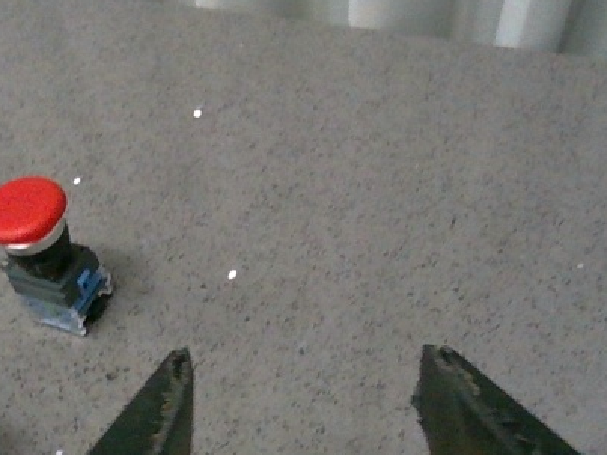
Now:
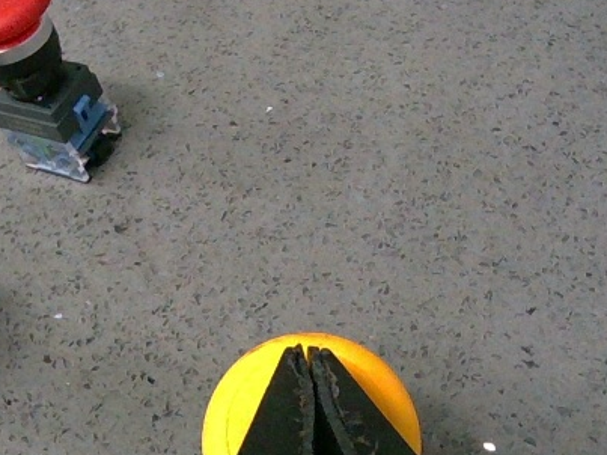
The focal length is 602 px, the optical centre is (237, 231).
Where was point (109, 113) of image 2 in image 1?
[104, 280]
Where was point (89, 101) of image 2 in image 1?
[89, 274]
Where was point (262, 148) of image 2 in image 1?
[227, 308]
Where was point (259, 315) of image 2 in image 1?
[222, 452]
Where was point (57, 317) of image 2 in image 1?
[58, 453]
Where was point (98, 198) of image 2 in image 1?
[93, 349]
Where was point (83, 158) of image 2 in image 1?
[82, 318]
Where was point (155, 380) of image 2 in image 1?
out of view
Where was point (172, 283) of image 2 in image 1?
hidden
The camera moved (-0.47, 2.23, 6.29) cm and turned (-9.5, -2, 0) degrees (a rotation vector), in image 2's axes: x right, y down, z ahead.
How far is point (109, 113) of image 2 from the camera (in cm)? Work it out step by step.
In image 1: (104, 280)
Lens distortion: small
With the camera's turn undone = (104, 280) rotated by (9.5, 2, 0) degrees = (126, 180)
Parallax in y = 180 - 113 = 67 px
Pixels from centre = 180 - 231 = -51 px
Depth = (focal length * move down - pixels from centre * move ahead) / parallax = (602 * 2.23 - (-51) * 6.29) / 67 = (1342.46 - (-320.79)) / 67 = 1663.25 / 67 = 24.8 cm
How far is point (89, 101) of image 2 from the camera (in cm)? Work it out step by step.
In image 1: (89, 274)
Lens distortion: small
With the camera's turn undone = (89, 274) rotated by (9.5, 2, 0) degrees = (111, 174)
Parallax in y = 174 - 101 = 73 px
Pixels from centre = 174 - 231 = -57 px
Depth = (focal length * move down - pixels from centre * move ahead) / parallax = (602 * 2.23 - (-57) * 6.29) / 73 = (1342.46 - (-358.53)) / 73 = 1700.99 / 73 = 23.3 cm
